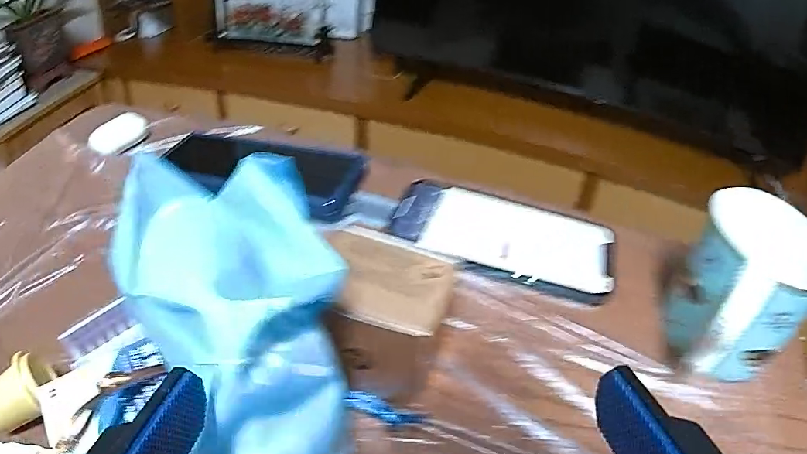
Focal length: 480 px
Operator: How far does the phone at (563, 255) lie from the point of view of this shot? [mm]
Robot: Looks like 294 mm.
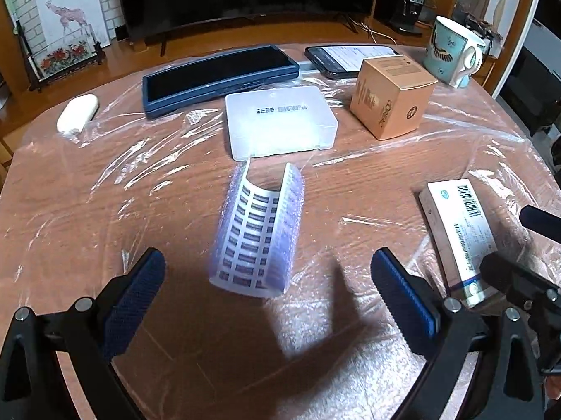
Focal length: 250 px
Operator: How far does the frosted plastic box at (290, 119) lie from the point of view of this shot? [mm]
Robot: Looks like 183 mm.
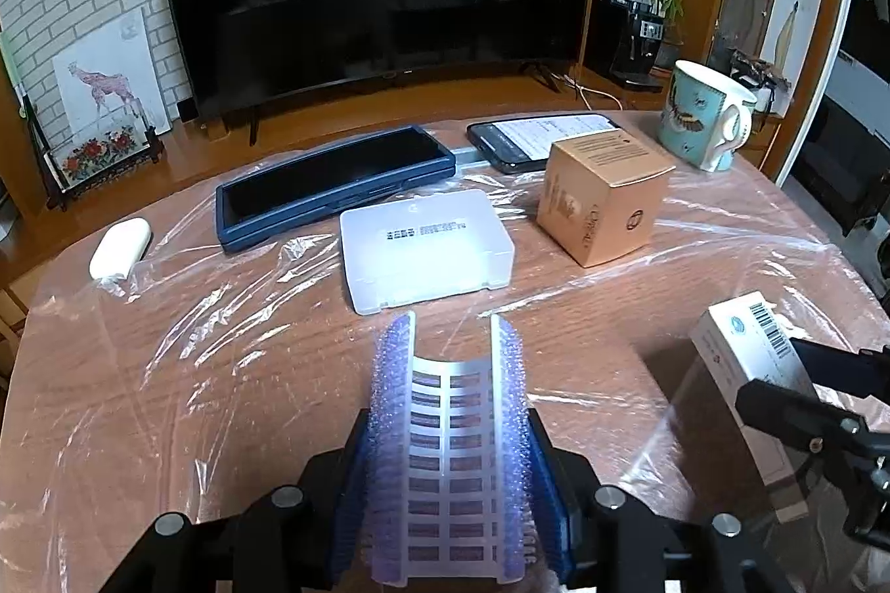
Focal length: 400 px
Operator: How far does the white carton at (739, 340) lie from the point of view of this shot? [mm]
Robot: Looks like 130 mm.
